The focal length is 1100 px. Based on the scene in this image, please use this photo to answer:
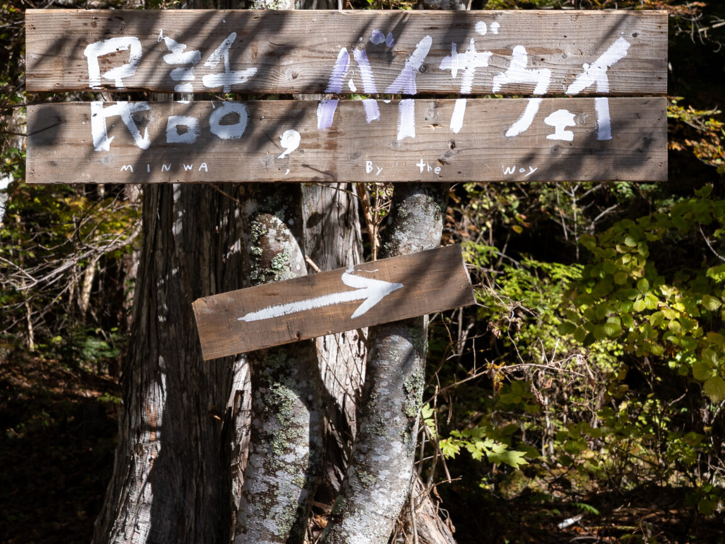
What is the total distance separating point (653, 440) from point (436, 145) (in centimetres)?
408

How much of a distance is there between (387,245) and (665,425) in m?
3.60

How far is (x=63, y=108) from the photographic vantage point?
2874 mm

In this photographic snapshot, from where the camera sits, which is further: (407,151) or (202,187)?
(202,187)

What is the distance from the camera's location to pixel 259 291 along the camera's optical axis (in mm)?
2988

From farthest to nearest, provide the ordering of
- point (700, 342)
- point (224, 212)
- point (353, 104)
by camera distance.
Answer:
point (700, 342) > point (224, 212) > point (353, 104)

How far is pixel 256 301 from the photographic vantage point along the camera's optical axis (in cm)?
298

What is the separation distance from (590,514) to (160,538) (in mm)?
3268

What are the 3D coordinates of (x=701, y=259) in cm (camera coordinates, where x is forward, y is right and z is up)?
(973, 297, 12)

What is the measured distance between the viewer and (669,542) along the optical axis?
6.46m

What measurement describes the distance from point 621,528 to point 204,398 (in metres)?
3.08

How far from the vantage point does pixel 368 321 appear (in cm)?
298

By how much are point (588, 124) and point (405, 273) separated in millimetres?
664

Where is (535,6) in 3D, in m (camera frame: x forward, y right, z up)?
(7.59, 1.21, 1.85)

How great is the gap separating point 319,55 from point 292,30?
0.10m

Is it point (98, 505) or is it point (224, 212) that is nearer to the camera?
point (224, 212)

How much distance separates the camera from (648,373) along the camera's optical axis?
627 cm

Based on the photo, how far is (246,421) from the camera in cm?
428

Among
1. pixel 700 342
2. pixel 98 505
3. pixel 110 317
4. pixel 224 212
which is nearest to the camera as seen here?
pixel 224 212

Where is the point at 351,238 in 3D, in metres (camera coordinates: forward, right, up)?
(4.60, -0.05, 0.14)

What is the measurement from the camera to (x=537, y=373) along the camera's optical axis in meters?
6.09

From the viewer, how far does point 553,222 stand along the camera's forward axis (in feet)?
30.5

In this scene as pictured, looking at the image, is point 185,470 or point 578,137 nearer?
point 578,137
